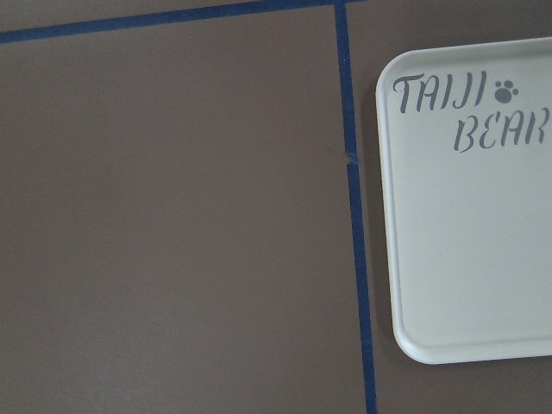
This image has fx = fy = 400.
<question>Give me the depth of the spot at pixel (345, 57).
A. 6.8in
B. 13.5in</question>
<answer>B. 13.5in</answer>
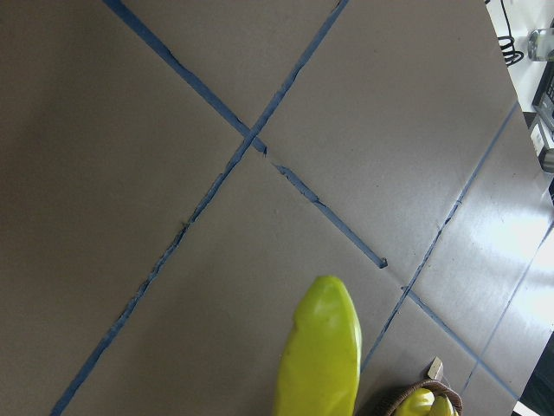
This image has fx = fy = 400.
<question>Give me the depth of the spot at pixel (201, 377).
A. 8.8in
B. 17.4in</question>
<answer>B. 17.4in</answer>
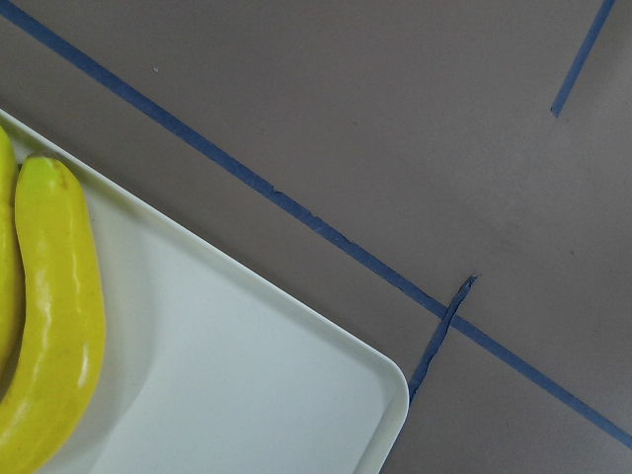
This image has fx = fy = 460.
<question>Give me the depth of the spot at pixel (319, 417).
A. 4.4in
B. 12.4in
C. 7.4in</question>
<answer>B. 12.4in</answer>
